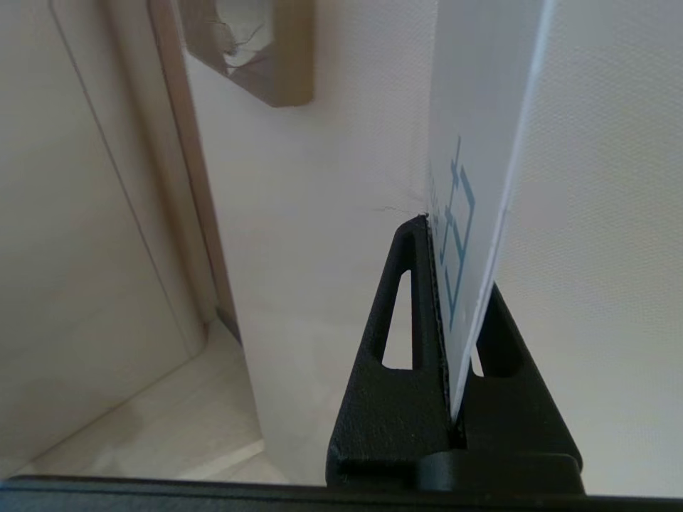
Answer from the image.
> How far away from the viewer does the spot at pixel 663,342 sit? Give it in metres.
0.146
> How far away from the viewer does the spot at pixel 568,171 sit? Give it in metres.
0.144
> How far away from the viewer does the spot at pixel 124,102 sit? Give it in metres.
0.581
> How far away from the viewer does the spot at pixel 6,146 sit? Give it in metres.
0.520
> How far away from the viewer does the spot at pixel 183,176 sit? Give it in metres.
0.725
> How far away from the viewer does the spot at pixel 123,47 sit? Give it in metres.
0.548
